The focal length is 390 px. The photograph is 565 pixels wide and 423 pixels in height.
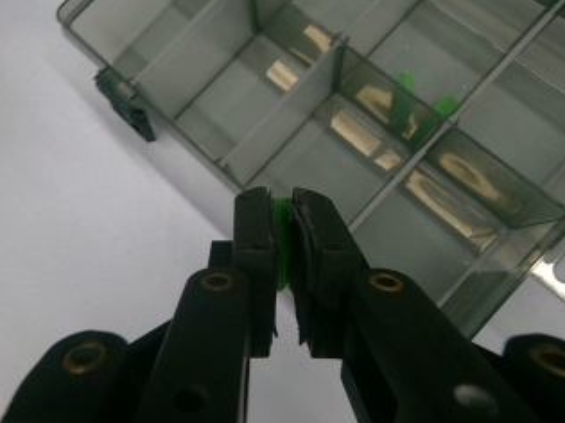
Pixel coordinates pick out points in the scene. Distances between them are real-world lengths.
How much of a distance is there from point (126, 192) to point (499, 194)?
0.514ft

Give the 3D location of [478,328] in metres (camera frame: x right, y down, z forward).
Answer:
(0.062, 0.038, 0.130)

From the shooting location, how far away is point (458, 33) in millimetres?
183

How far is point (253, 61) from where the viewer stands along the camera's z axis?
0.186m

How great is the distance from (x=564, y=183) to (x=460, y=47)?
0.073 m

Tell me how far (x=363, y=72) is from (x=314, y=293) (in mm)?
100

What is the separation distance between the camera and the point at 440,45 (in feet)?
0.598

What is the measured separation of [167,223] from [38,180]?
2.82 inches

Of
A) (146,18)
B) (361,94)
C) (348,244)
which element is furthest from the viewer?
(146,18)

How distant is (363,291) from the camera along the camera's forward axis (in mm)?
69

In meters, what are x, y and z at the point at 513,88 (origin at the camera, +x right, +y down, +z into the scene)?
(0.100, -0.053, 0.177)

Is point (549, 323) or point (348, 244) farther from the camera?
point (549, 323)

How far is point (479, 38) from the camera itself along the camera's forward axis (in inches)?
7.16

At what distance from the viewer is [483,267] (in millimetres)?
165

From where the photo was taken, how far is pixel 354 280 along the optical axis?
0.074 metres

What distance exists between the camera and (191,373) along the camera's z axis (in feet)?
0.164

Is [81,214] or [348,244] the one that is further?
[81,214]

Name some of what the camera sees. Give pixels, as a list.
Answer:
- box (165, 108)
